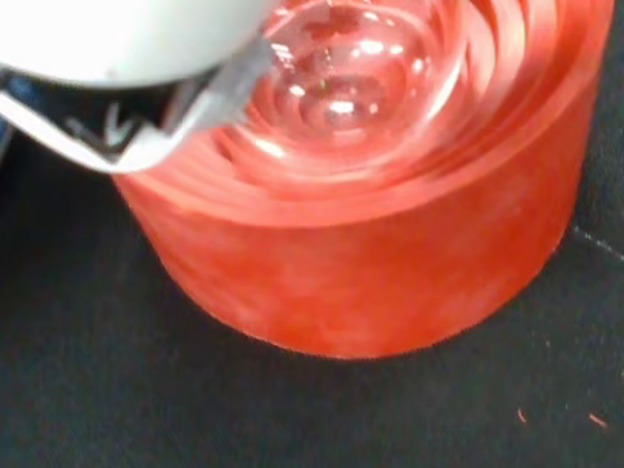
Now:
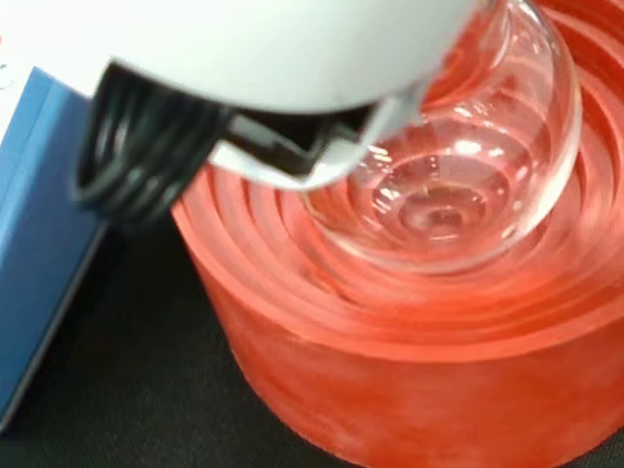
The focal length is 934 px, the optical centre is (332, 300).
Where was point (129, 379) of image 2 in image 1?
[51, 268]
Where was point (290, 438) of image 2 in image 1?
[200, 319]
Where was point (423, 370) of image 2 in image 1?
[290, 236]
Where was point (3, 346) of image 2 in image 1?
out of view
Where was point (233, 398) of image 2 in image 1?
[148, 283]
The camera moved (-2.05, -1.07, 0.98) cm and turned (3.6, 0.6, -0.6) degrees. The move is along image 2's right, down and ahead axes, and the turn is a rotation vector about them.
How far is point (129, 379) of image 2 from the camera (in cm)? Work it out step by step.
In image 1: (51, 268)
Lens distortion: small
With the camera's turn undone = (51, 268) rotated by (-3.6, -0.6, 0.6) degrees = (40, 324)
Parallax in x = 40 − 129 = -89 px
Pixels from centre = 40 − 332 = -292 px
Depth = (focal length × move right − pixels from centre × move ahead) ÷ parallax = (934 × (-2.05) − (-292) × 0.98) ÷ (-89) = (-1914.7 − (-286.16)) ÷ (-89) = -1628.54 ÷ (-89) = 18.3 cm
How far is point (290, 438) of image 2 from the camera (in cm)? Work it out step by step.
In image 1: (200, 319)
Lens distortion: small
With the camera's turn undone = (200, 319) rotated by (-3.6, -0.6, 0.6) degrees = (189, 376)
Parallax in x = 189 − 290 = -101 px
Pixels from centre = 189 − 332 = -143 px
Depth = (focal length × move right − pixels from centre × move ahead) ÷ parallax = (934 × (-2.05) − (-143) × 0.98) ÷ (-101) = (-1914.7 − (-140.14)) ÷ (-101) = -1774.56 ÷ (-101) = 17.6 cm
